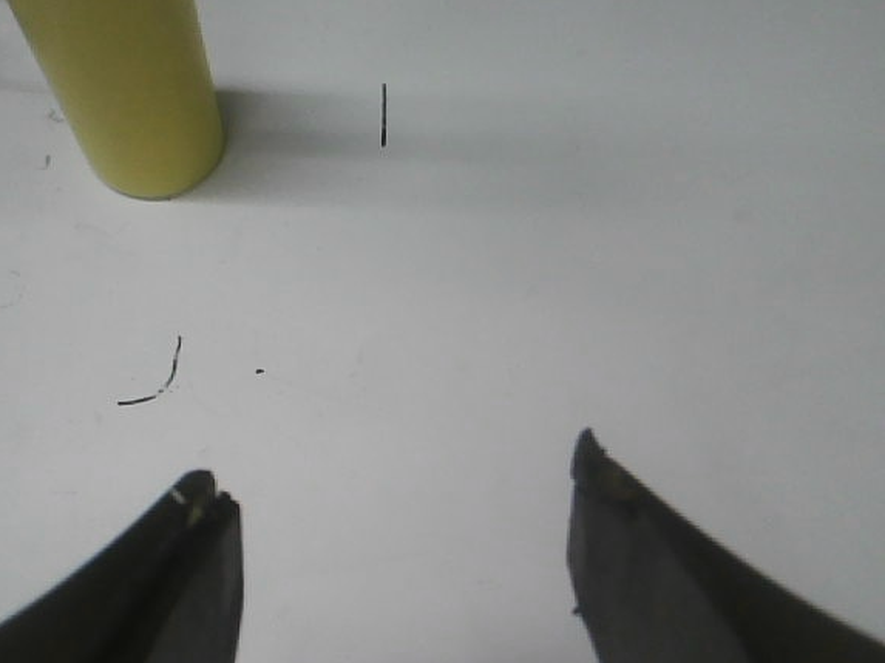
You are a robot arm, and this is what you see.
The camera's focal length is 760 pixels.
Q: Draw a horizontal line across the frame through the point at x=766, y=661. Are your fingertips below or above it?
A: Above.
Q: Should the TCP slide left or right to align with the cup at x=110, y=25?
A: Left.
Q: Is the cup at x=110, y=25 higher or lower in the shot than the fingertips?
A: Higher.
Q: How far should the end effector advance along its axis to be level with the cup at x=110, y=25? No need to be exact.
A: 7 in.
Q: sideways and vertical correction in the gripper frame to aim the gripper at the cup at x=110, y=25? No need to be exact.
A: Left: 4 in / up: 3 in.
